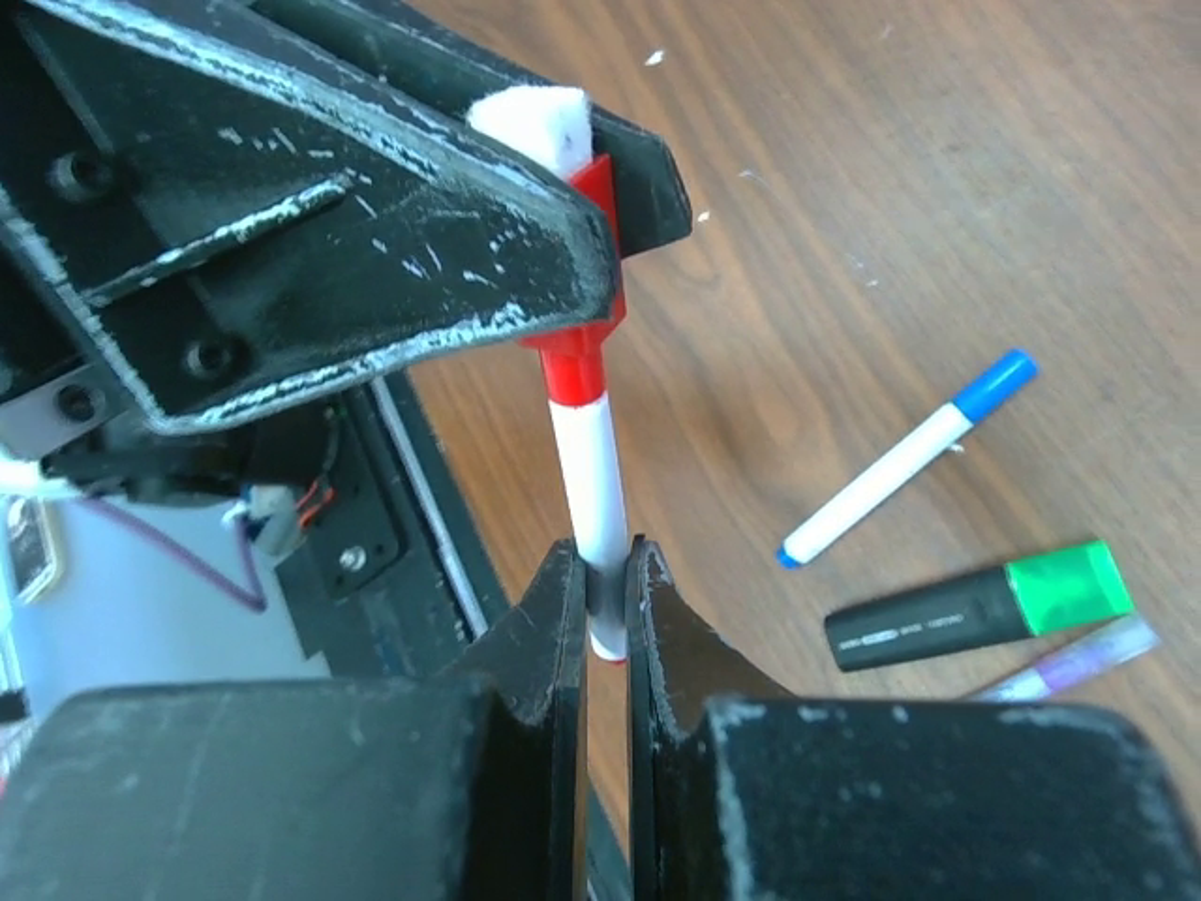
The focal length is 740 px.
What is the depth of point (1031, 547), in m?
0.272
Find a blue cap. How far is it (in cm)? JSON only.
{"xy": [1003, 380], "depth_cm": 27.0}
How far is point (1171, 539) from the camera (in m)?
0.251
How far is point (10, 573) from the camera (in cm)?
67.2
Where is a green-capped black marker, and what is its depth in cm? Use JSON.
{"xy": [1061, 590], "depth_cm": 25.3}
